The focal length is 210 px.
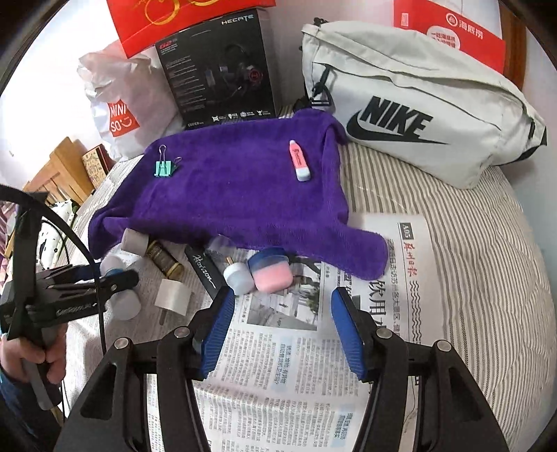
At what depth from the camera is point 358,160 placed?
27.6 cm

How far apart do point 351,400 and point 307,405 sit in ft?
0.11

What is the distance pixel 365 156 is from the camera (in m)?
0.28

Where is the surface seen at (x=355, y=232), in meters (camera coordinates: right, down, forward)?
(0.059, -0.004, 0.167)

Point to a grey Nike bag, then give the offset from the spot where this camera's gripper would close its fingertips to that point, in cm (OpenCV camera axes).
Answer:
[417,115], offset (16.1, -18.3, 6.0)

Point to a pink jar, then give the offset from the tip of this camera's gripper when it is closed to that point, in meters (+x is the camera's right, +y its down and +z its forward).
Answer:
[272, 274], offset (-0.011, -0.004, 0.050)

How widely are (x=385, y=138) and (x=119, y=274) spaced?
35.8 centimetres

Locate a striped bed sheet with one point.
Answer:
(469, 261)

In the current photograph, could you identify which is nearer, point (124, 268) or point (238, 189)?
point (124, 268)

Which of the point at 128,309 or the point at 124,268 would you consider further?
the point at 124,268

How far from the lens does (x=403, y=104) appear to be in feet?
0.63

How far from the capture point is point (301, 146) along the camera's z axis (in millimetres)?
294

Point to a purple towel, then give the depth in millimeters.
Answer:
[236, 194], 258 millimeters

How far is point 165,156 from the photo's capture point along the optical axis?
1.111 ft

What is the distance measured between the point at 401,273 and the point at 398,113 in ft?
0.63

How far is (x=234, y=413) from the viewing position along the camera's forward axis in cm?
12.4

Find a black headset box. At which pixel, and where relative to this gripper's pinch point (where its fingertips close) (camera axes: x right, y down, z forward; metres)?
(222,70), offset (-0.111, -0.342, 0.163)

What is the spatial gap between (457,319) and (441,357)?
14.2cm

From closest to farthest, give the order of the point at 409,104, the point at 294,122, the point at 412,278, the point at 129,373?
the point at 129,373
the point at 412,278
the point at 409,104
the point at 294,122

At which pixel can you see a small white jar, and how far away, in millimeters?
(238, 276), 179 millimeters

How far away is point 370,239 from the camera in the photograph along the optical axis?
0.546ft

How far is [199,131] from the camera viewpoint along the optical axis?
1.067ft

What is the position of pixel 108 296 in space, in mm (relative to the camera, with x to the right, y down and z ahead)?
(-161, 55, 142)
